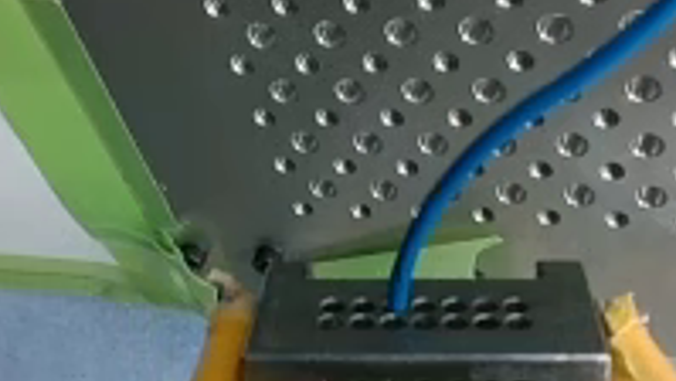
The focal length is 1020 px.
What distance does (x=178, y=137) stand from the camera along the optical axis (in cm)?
32.9

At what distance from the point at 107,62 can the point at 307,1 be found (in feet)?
0.24

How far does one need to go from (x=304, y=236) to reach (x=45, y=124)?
92 millimetres

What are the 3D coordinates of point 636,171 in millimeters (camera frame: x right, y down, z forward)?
(84, -5, 282)

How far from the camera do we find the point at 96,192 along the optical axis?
1.194ft

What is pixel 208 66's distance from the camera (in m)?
0.30

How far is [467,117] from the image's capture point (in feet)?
0.95

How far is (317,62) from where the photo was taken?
0.29 m

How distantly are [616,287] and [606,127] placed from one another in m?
0.07

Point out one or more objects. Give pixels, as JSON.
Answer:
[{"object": "blue cable", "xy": [630, 42]}]

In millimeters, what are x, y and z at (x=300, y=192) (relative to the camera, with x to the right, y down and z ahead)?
(-12, 1, 332)

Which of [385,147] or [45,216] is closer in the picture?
[385,147]

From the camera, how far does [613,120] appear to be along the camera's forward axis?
0.27 metres

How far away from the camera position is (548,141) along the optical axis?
0.928ft

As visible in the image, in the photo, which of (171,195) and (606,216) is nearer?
(606,216)

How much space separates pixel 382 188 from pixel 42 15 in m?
0.11

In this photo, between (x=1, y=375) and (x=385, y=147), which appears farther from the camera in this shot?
(x=1, y=375)

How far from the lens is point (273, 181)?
0.33 m
